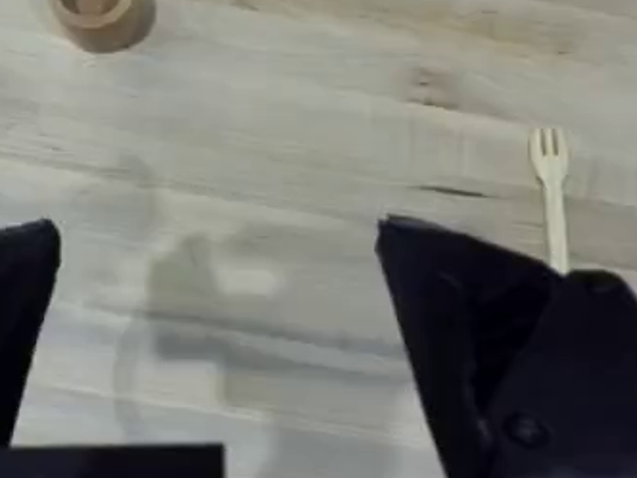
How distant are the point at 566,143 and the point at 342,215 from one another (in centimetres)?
17.1

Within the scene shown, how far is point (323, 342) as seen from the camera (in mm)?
493

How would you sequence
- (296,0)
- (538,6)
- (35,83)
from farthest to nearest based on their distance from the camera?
1. (538,6)
2. (296,0)
3. (35,83)

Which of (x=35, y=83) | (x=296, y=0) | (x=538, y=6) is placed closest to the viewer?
(x=35, y=83)

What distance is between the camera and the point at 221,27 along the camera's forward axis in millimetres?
483

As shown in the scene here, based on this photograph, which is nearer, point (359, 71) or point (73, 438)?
point (73, 438)

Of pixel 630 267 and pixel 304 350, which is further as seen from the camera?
pixel 630 267

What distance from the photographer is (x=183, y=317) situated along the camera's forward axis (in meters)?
0.475

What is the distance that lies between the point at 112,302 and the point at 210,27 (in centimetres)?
20.3

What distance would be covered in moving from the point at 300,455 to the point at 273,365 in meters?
0.063

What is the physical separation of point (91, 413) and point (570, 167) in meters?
0.376

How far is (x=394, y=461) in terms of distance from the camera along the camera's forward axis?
0.502 m

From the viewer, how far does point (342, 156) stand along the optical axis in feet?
1.634

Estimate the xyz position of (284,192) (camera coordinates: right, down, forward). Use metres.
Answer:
(-0.024, -0.032, 0.490)

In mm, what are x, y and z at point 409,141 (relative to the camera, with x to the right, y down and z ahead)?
(63, -70, 507)

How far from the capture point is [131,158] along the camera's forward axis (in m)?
0.470

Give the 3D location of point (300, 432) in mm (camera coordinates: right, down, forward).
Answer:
(-14, 131, 490)

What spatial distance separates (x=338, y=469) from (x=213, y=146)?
23.5 cm

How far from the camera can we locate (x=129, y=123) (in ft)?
1.540

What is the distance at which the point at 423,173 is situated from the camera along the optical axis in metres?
0.509

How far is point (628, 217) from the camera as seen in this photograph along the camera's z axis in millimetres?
537

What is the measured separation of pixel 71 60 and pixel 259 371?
0.824ft
